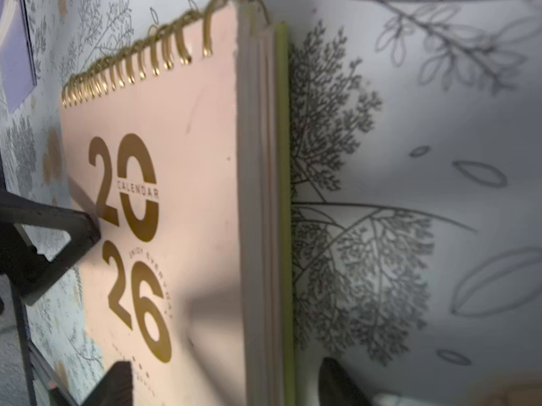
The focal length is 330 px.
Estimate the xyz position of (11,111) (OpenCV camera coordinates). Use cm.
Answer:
(-33.2, -10.9, 37.0)

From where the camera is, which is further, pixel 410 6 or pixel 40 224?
pixel 40 224

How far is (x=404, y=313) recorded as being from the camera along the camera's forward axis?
0.276 feet

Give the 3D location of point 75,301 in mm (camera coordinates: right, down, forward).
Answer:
(-183, 86, 284)

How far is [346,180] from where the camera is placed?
0.288ft

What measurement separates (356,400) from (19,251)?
18.3cm

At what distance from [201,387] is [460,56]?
0.359 feet

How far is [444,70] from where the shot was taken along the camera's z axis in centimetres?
7.1

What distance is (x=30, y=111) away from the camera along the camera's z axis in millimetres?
307

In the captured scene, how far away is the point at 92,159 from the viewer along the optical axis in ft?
0.477

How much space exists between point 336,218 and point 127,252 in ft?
0.299

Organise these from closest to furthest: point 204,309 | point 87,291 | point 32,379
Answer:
point 204,309, point 87,291, point 32,379

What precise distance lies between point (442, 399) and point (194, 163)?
0.078 m

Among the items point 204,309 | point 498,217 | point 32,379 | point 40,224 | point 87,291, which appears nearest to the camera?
point 498,217

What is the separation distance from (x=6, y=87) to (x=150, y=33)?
1.202ft

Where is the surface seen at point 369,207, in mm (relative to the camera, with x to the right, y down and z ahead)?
(23, 1, 85)

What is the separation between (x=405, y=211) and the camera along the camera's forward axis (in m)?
0.080

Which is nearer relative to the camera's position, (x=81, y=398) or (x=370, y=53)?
(x=370, y=53)

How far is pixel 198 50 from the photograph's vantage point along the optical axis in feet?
0.262

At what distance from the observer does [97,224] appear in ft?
0.524

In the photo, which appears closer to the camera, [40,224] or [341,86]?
[341,86]

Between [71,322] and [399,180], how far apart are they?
0.342 m

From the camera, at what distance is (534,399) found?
71mm
